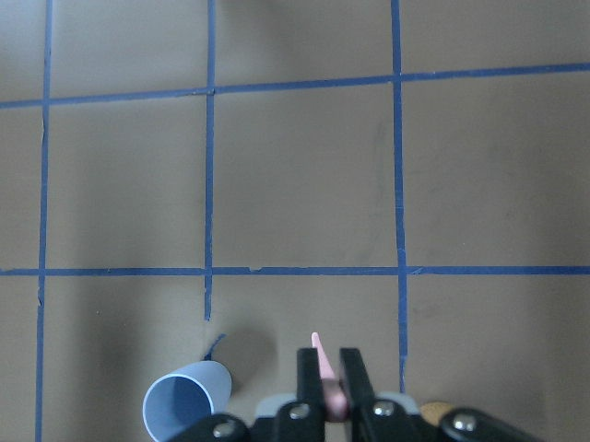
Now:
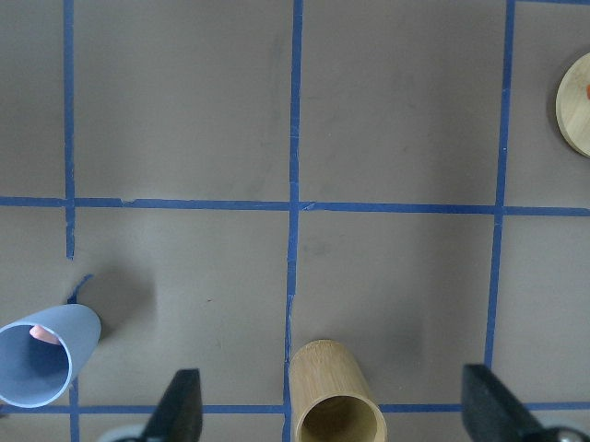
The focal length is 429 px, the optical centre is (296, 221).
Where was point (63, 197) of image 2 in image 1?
[202, 267]
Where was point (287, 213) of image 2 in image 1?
[396, 277]
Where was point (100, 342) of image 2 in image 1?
[231, 396]
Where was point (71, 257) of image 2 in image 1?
[208, 319]
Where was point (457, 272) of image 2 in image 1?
[574, 333]
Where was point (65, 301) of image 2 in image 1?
[202, 358]
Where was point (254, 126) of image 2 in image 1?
[363, 200]
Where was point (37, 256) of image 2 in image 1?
[180, 318]
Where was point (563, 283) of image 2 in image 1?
out of view
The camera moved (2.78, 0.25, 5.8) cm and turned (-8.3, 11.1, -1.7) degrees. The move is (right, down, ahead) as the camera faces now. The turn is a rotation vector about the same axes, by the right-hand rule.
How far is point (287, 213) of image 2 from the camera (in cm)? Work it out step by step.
Match in image 1: (396, 277)
Lens distortion: small
Corrected for the turn = (396, 277) rotated by (8.3, -11.1, 1.7) degrees = (310, 215)
Shift in x = 310 - 287 = 23 px
Pixels from centre = 310 - 296 = 14 px
Depth = (focal length × move right - pixels from centre × move ahead) / shift = (429 × 2.78 - 14 × 5.8) / 23 = (1192.62 - 81.2) / 23 = 1111.42 / 23 = 48.3 cm
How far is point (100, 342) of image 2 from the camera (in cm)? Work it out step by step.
Match in image 1: (231, 396)
Lens distortion: small
Corrected for the turn = (231, 396) rotated by (8.3, -11.1, 1.7) degrees = (143, 330)
Shift in x = 143 - 100 = 43 px
Pixels from centre = 143 - 296 = -153 px
Depth = (focal length × move right - pixels from centre × move ahead) / shift = (429 × 2.78 - (-153) × 5.8) / 43 = (1192.62 - (-887.4)) / 43 = 2080.02 / 43 = 48.4 cm
